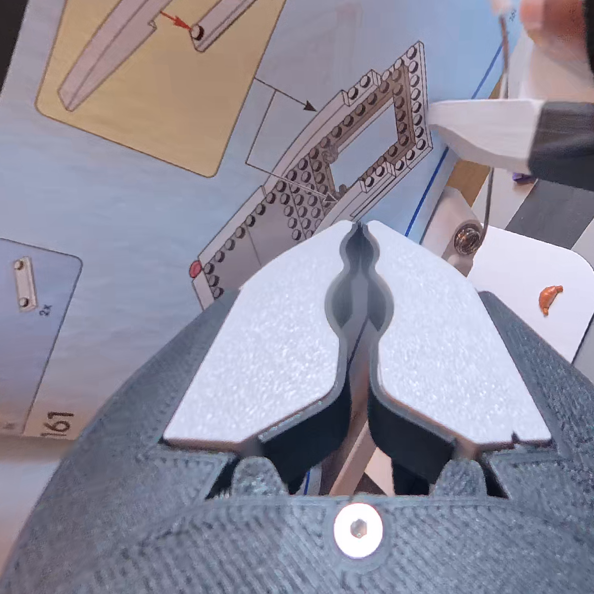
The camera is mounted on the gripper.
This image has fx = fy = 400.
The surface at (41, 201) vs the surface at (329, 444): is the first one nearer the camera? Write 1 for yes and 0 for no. 0
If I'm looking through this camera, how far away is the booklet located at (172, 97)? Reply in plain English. Its depth is about 104 mm.
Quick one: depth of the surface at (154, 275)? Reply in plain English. Approximately 117 mm.
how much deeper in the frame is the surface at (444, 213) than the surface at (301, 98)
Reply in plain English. Roughly 25 mm farther from the camera.
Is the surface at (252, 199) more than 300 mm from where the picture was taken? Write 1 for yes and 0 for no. 0
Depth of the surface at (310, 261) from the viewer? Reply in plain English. I'd say 106 mm.
